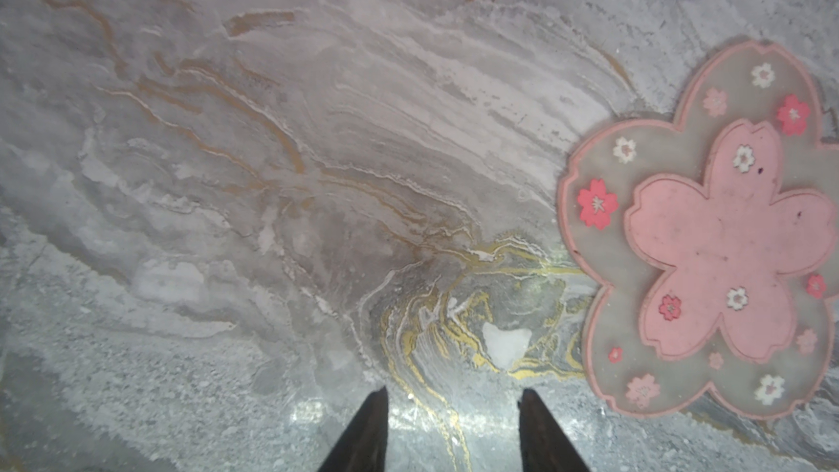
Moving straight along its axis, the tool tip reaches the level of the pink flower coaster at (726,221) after 63 mm.
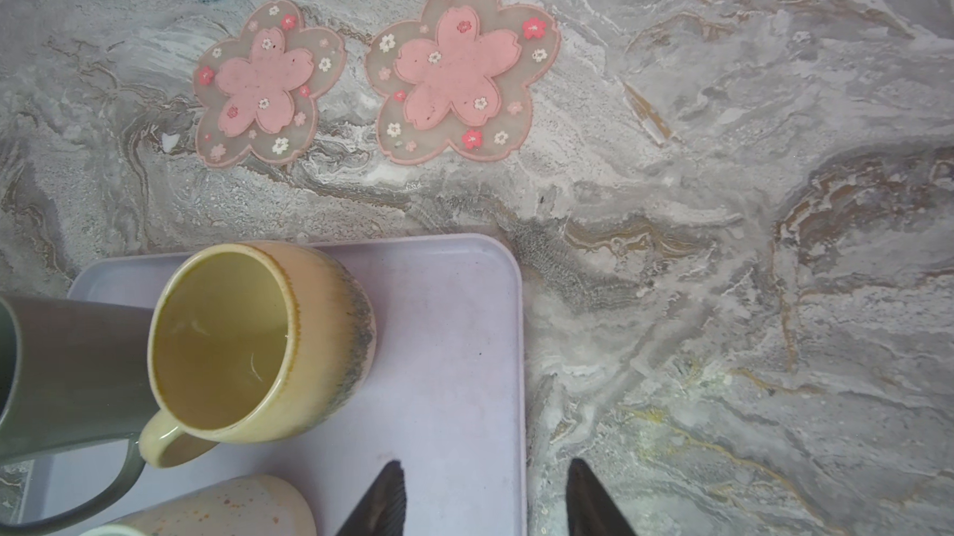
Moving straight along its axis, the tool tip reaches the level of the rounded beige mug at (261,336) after 131 mm.
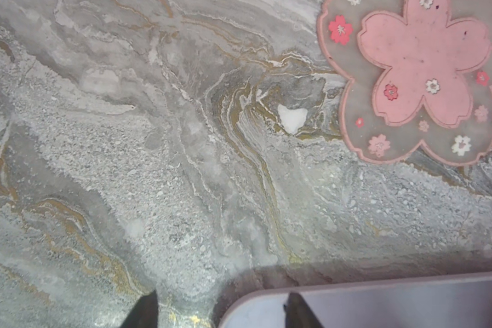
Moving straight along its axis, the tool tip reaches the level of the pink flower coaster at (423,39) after 161 mm.
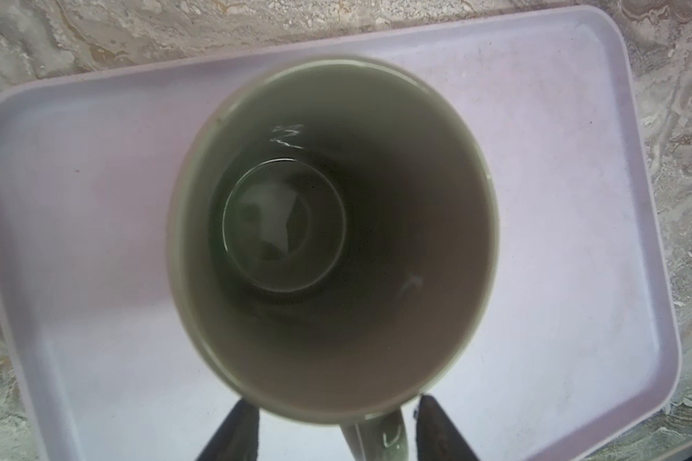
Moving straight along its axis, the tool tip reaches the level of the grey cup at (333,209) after 110 mm.
